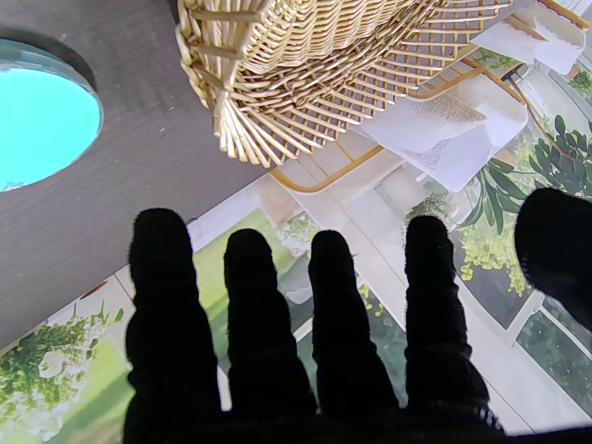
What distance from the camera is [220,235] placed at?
496 millimetres

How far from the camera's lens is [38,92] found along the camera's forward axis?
0.169 m

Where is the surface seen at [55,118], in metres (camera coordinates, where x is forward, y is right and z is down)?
(0.187, -0.123, -0.053)

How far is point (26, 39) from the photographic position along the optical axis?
6.24 inches

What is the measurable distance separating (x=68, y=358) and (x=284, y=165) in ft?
1.241

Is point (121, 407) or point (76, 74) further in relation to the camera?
point (121, 407)

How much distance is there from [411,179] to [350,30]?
1.028ft

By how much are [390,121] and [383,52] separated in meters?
0.264

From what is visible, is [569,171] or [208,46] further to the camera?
[569,171]

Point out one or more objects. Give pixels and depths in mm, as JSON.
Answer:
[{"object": "wicker basket", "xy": [316, 74], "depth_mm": 275}, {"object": "cyan dish", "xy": [7, 130], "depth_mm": 176}]

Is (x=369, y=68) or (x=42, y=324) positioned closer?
(x=369, y=68)

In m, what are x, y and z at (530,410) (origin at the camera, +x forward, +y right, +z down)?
(0.437, 0.329, 0.265)

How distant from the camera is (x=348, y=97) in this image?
0.289 m

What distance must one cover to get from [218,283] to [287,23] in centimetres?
35.0

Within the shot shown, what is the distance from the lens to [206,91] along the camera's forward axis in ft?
0.606

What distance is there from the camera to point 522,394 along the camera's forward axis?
1.467ft

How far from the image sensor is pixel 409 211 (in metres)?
0.517

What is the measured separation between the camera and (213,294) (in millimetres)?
474
